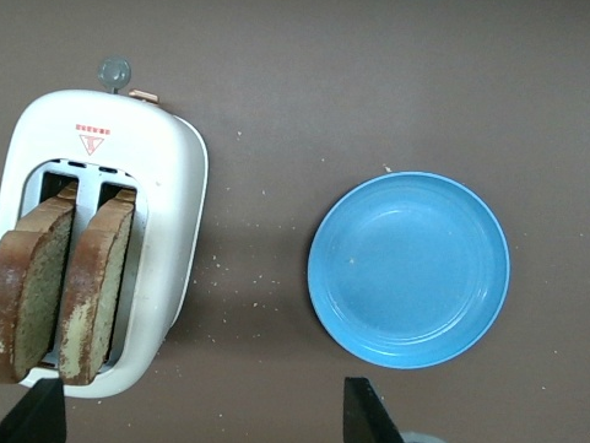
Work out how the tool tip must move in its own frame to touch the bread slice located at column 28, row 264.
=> Left: 4.1 inches; up: 0.9 inches; forward: 4.0 inches.
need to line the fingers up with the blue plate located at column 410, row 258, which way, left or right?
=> Right.
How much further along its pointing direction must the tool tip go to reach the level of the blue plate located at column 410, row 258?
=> 12.5 inches.
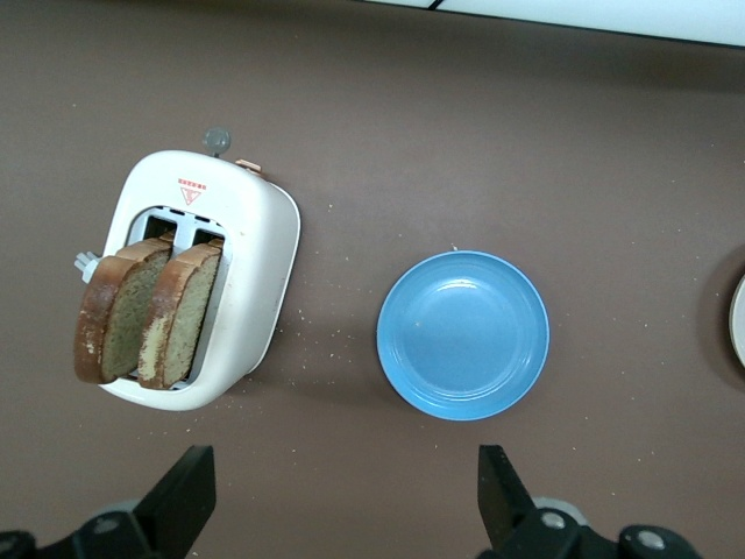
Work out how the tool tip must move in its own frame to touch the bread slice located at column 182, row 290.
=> Left: 4.8 inches; up: 1.8 inches; forward: 5.7 inches.
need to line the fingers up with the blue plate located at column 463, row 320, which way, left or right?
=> Right.
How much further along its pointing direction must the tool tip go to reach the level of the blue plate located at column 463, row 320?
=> 14.5 inches.
